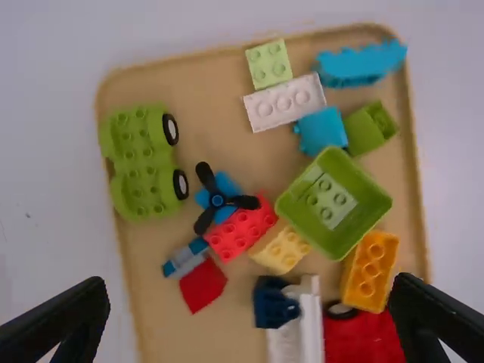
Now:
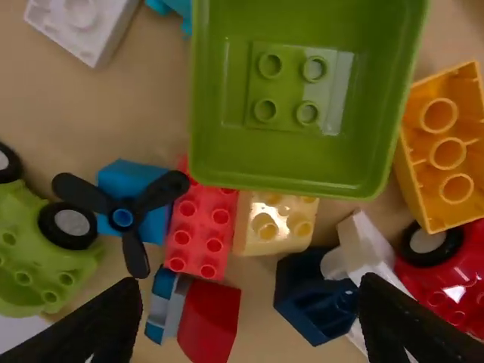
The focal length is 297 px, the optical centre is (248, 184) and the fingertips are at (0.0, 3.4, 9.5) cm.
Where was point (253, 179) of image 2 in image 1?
[294, 223]
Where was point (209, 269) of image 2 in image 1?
[227, 254]
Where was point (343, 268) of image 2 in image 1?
[297, 293]
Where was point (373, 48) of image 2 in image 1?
[365, 207]
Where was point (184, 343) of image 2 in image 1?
[183, 285]
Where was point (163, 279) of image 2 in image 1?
[200, 243]
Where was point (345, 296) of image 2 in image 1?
[289, 308]
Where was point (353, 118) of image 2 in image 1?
[343, 228]
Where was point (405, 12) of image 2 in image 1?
[385, 203]
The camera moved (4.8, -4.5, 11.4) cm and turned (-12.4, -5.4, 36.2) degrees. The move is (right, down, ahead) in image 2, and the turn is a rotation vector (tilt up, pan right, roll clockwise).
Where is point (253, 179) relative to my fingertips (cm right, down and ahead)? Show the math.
Same point in image 1: (294, 223)
Lens distortion: small
Corrected for the turn = (294, 223) rotated by (12.4, 5.4, -36.2) degrees = (316, 118)
Shift in x = 316 - 253 = 63 px
Pixels from centre = 316 - 248 = 68 px
Depth = (focal length * move right - pixels from centre * move ahead) / shift = (297 * 4.8 - 68 * 11.4) / 63 = (1425.6 - 775.2) / 63 = 650.4 / 63 = 10.3 cm
Right of the camera = (x - centre x) * depth / focal length = (253 - 248) * 10.3 / 297 = 0.2 cm
Down from the camera = (y - centre y) * depth / focal length = (179 - 184) * 10.3 / 297 = -0.2 cm
From the fingertips = (right, down, depth) - fingertips = (0.2, -0.2, 10.3) - (0.0, 3.4, 9.5) = (0.2, -3.6, 0.8) cm
Between the fingers? no
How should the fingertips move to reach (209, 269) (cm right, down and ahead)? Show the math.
Same point in image 1: (227, 254)
Lens distortion: small
Corrected for the turn = (227, 254) rotated by (12.4, 5.4, -36.2) degrees = (278, 183)
Shift in y = 183 - 269 = -86 px
Pixels from centre = 183 - 184 = -1 px
Depth = (focal length * move down - pixels from centre * move ahead) / shift = (297 * (-4.5) - (-1) * 11.4) / (-86) = (-1336.5 - (-11.4)) / (-86) = -1325.1 / (-86) = 15.4 cm
Right of the camera = (x - centre x) * depth / focal length = (209 - 248) * 15.4 / 297 = -2.0 cm
Down from the camera = (y - centre y) * depth / focal length = (269 - 184) * 15.4 / 297 = 4.4 cm
From the fingertips = (right, down, depth) - fingertips = (-2.0, 4.4, 15.4) - (0.0, 3.4, 9.5) = (-2.0, 1.0, 5.9) cm
Between the fingers? no
